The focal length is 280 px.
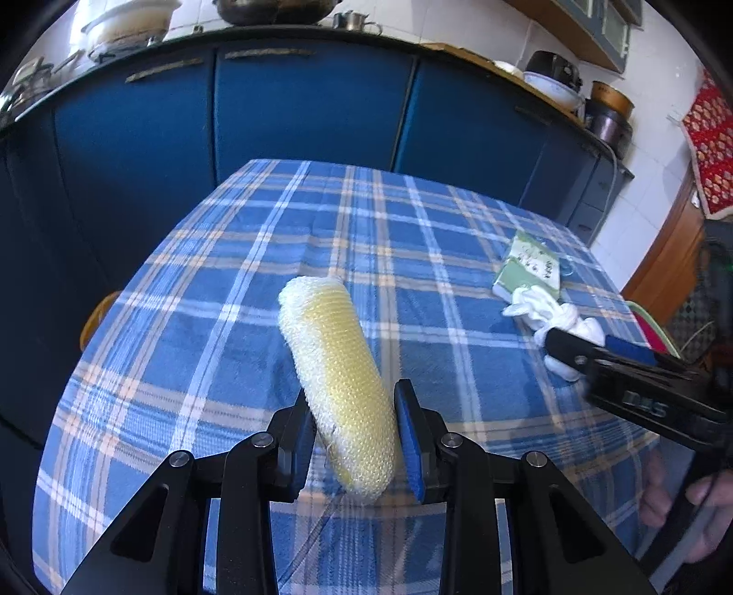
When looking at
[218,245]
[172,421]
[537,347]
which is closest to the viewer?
[172,421]

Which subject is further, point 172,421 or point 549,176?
point 549,176

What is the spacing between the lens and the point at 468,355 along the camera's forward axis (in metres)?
0.171

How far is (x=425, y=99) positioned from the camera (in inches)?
17.74

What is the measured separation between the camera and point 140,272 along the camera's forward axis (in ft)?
0.591

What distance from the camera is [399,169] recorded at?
1.880ft

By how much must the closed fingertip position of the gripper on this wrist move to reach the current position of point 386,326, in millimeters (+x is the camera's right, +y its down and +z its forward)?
(17, -26, 48)

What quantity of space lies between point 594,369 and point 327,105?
55.8 cm

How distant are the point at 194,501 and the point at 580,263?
0.451 m

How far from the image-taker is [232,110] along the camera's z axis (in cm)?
37.3

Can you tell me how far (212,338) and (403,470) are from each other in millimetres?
128

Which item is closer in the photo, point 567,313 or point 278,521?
point 278,521

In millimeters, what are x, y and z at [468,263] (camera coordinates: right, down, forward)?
(99, -45, 242)

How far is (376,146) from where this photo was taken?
518mm

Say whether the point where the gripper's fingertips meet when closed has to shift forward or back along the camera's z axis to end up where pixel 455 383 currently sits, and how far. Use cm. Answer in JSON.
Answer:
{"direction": "forward", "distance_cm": 2.5}

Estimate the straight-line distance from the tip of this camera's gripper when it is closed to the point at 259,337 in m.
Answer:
0.068

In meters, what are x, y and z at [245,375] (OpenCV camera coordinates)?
(-0.062, 0.034, 0.141)

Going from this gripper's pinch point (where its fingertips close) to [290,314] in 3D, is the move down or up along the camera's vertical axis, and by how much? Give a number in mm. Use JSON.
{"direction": "up", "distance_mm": 34}

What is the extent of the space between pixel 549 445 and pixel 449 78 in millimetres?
644

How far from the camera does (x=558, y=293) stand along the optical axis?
0.198 meters

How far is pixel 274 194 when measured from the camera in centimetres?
28.7

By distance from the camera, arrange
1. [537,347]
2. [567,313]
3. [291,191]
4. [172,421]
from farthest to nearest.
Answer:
[291,191], [537,347], [567,313], [172,421]

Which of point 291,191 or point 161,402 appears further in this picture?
point 291,191

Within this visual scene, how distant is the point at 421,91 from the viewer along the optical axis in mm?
436

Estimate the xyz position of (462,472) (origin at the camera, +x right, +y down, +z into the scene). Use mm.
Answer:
(26, 41, 61)

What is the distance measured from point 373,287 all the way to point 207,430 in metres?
0.142

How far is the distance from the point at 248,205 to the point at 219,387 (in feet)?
0.668
